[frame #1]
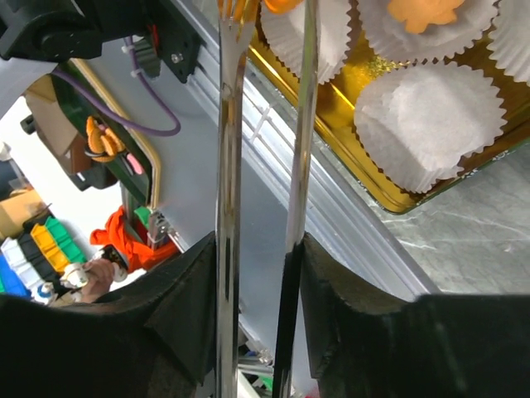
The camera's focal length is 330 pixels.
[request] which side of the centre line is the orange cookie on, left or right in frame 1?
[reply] right
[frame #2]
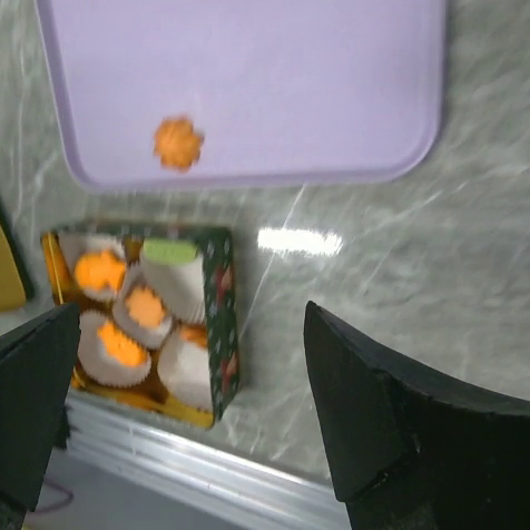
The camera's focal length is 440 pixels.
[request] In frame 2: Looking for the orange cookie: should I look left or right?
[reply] left
